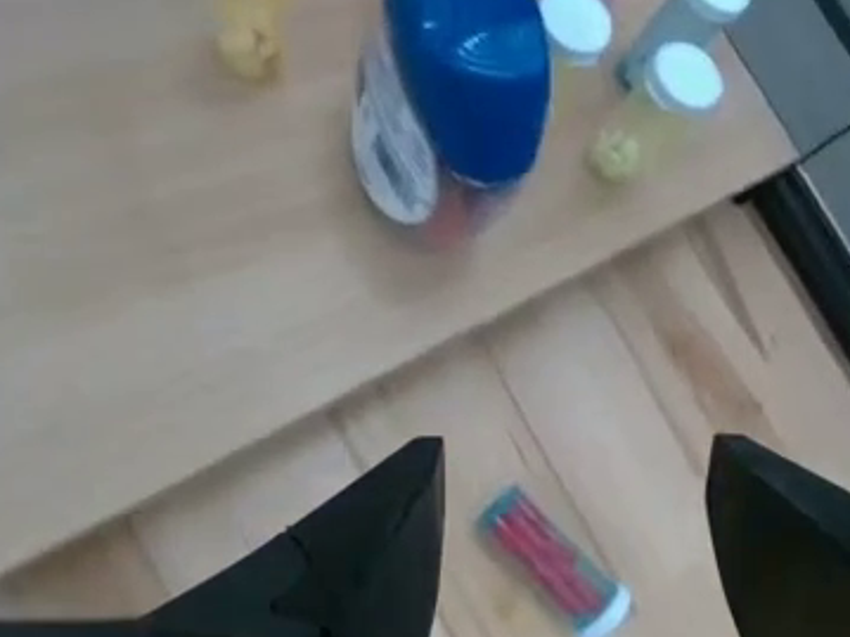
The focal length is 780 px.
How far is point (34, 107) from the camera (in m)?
0.247
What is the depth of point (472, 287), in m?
0.283
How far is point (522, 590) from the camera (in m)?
0.304
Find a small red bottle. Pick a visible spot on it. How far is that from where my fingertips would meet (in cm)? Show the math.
Where the fingertips would meet: pixel (583, 467), depth ≈ 10.9 cm
Small red bottle: pixel (550, 564), depth ≈ 29.5 cm
Ahead = object depth - fingertip depth = 29.5 - 10.9 = 18.6 cm
Right of the fingertips ≈ 0.5 cm
Down from the fingertips ≈ 6.9 cm
Distance = sqrt(ahead^2 + right^2 + down^2) = sqrt(18.6^2 + 0.5^2 + 6.9^2) = 19.8 cm
